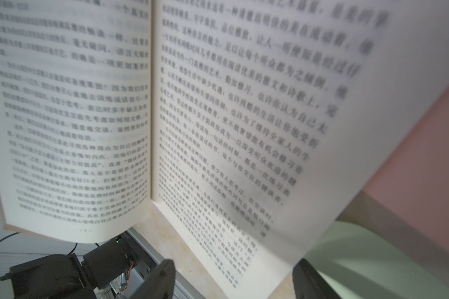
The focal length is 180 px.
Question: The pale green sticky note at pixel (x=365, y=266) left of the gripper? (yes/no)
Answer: No.

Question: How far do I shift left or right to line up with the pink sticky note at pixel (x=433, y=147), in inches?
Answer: 2.4 inches to the right.

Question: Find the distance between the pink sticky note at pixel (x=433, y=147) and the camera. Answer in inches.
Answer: 2.1 inches.

